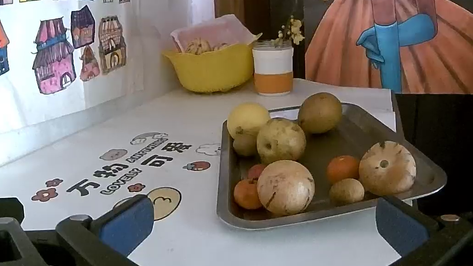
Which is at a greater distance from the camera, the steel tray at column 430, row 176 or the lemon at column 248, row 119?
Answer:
lemon
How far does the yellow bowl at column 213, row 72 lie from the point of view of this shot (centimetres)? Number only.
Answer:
67.6
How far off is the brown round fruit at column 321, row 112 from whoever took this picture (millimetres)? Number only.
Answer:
433
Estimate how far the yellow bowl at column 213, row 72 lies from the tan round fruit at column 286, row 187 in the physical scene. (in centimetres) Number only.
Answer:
45.4
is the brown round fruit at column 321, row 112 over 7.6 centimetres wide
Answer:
No.
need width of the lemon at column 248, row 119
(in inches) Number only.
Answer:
2.1
